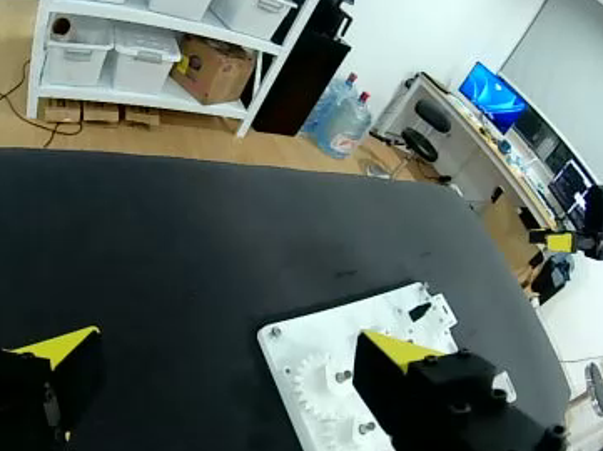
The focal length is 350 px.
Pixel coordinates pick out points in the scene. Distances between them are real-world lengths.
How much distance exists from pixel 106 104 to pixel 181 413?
5.015ft

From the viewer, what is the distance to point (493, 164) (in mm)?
2703

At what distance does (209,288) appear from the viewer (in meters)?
0.31

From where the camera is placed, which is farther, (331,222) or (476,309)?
(476,309)

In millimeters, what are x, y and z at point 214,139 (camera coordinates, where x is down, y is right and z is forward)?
(-432, -428, 1688)

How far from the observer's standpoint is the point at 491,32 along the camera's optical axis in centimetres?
249.2

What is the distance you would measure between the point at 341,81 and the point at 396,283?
1994 mm

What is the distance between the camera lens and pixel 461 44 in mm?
2501

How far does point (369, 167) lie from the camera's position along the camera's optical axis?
2.35m

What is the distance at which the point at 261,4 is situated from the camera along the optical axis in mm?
1287

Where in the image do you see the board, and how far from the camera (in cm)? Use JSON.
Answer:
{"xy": [319, 374], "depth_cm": 28.7}

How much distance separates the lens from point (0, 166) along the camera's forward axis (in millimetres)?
239

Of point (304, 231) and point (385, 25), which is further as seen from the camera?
point (385, 25)

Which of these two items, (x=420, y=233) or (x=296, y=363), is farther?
(x=420, y=233)

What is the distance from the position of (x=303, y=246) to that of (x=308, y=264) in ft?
0.09

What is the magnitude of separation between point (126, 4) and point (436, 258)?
1.39 meters

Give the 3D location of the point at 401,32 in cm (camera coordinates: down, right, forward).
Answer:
(-136.2, 79.5, 222.2)

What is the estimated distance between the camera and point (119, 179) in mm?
323
